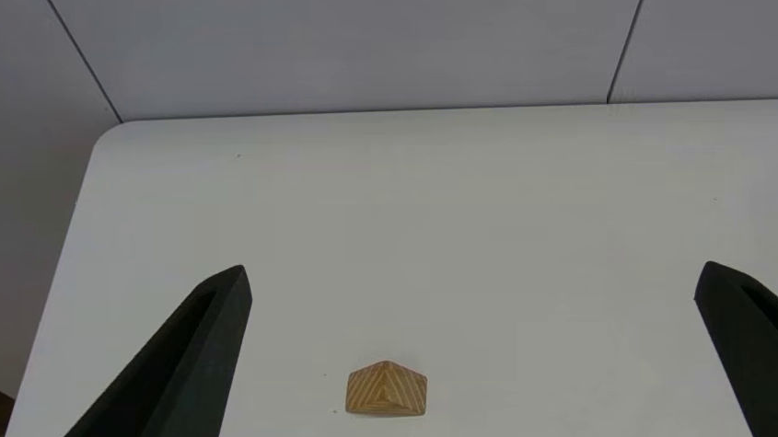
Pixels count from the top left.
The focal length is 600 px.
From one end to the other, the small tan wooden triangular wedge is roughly 49 millimetres.
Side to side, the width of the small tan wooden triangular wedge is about 33 millimetres.
